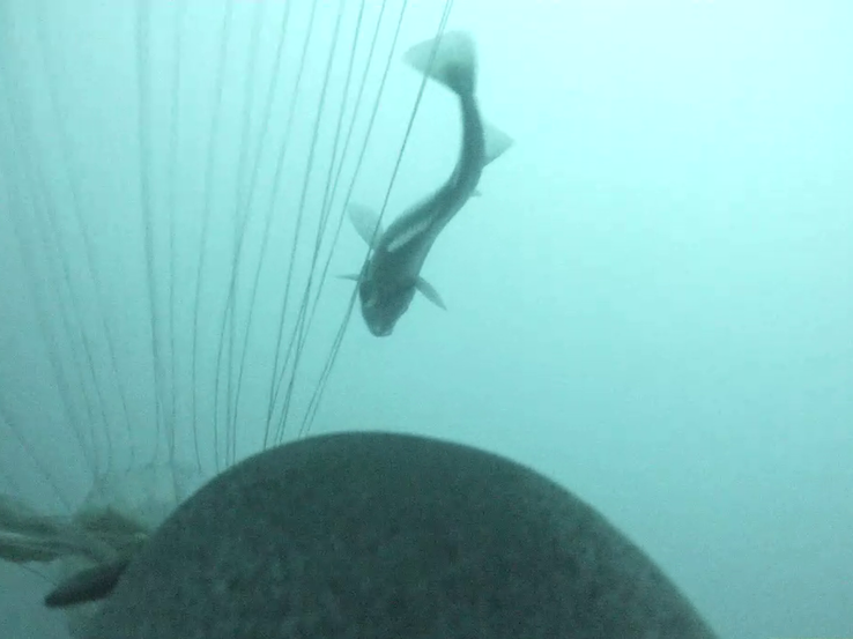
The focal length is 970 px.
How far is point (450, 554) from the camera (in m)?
0.795
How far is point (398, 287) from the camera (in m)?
1.092
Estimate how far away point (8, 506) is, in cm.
111.5
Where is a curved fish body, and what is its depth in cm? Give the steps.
Position in the image: (439, 207)
Endpoints: (377, 335), (474, 46)
Apparent size = √((474 − 377)² + (335 − 46)²) = 305 px
True size ≈ 34.0 cm
Distance = focal length × true size ÷ apparent size = 970 × 34.0 ÷ 305 = 108.1 cm
